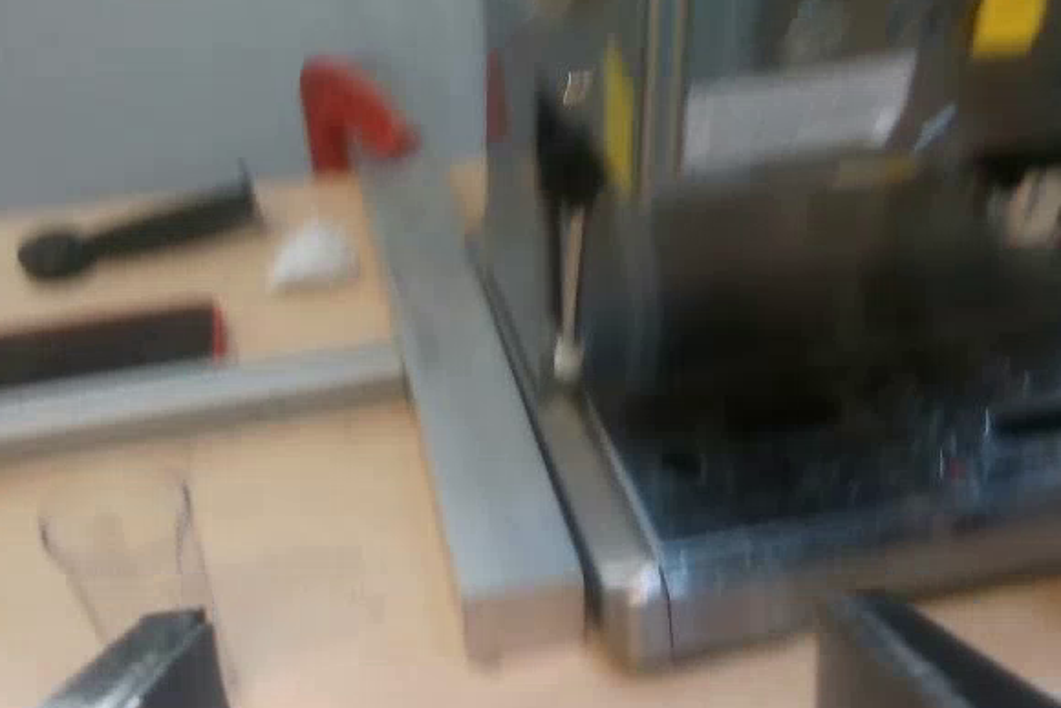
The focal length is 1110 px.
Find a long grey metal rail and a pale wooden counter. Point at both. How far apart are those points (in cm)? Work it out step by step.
Long grey metal rail: pixel (476, 491), depth ~ 48.8 cm
Pale wooden counter: pixel (348, 692), depth ~ 47.0 cm
Offset across the image ~ 10.0 cm
Depth offset = 48.8 - 47.0 = 1.8 cm
Distance = sqrt(offset across the image**2 + depth offset**2) = sqrt(10.0**2 + 1.8**2) = 10.2 cm
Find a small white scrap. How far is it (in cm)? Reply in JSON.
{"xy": [311, 257], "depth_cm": 69.1}
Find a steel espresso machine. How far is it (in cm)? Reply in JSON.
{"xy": [769, 235], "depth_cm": 51.5}
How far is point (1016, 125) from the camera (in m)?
0.35
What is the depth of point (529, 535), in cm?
46.7
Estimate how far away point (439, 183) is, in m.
0.70
